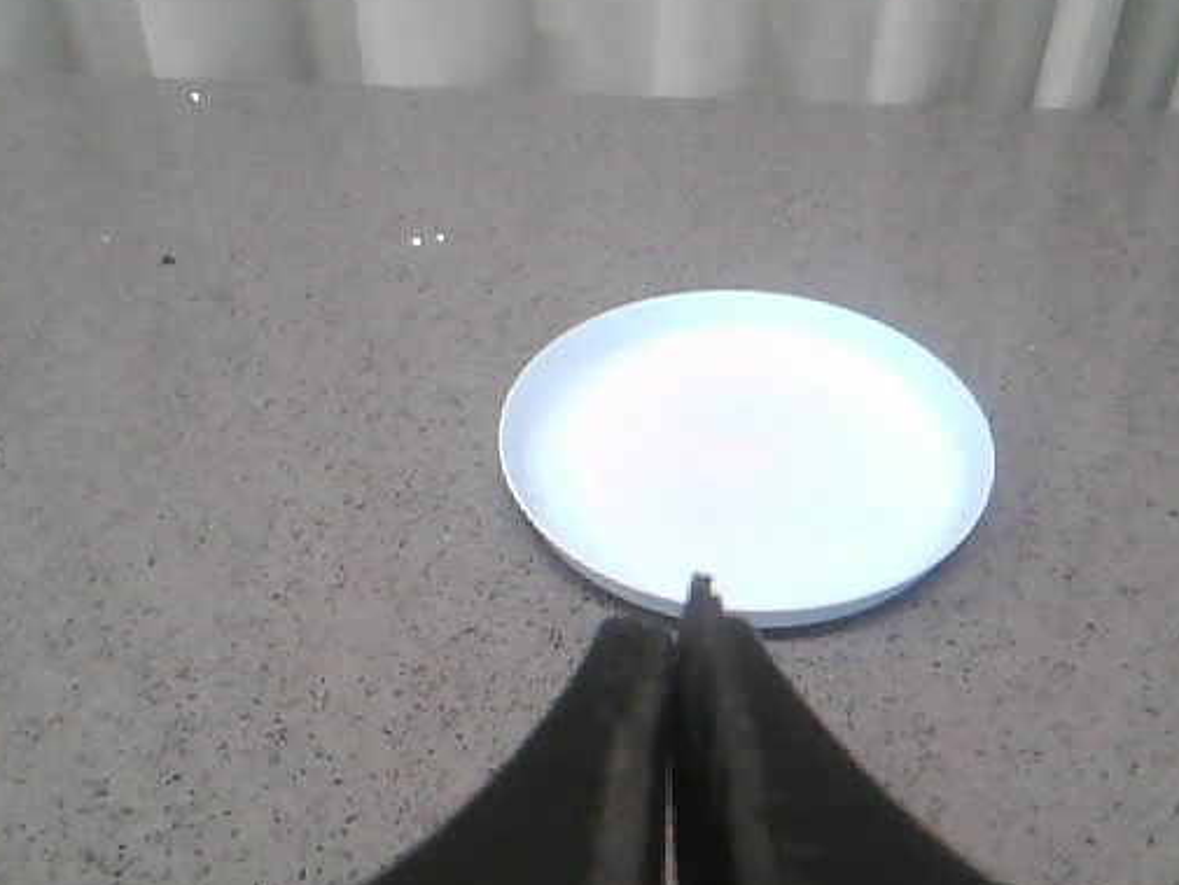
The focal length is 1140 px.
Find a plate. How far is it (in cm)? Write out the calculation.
Pixel: (764, 442)
Opposite edges: (500, 420), (987, 492)
Apparent size = sqrt((987 - 500)^2 + (492 - 420)^2) = 492 px
True size ≈ 18.1 cm
Distance from the camera = focal length * true size / apparent size = 1140 * 18.1 / 492 = 41.9 cm
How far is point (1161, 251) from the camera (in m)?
0.571
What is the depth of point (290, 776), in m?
0.334
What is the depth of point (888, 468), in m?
0.442
